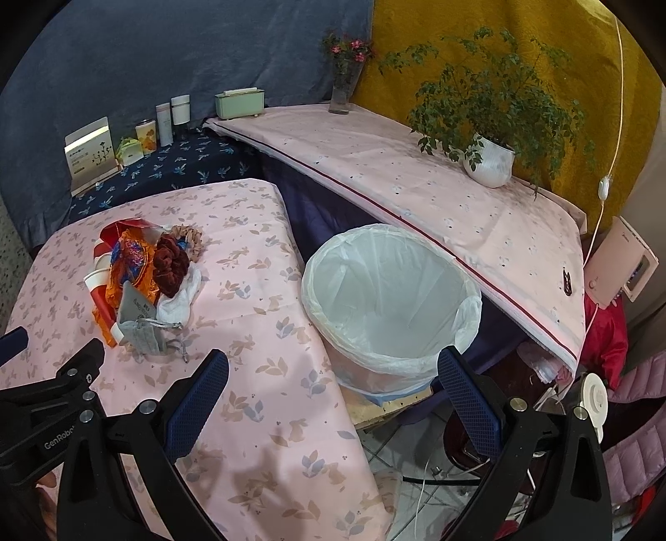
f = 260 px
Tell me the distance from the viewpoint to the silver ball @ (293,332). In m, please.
This photo doesn't show any silver ball.
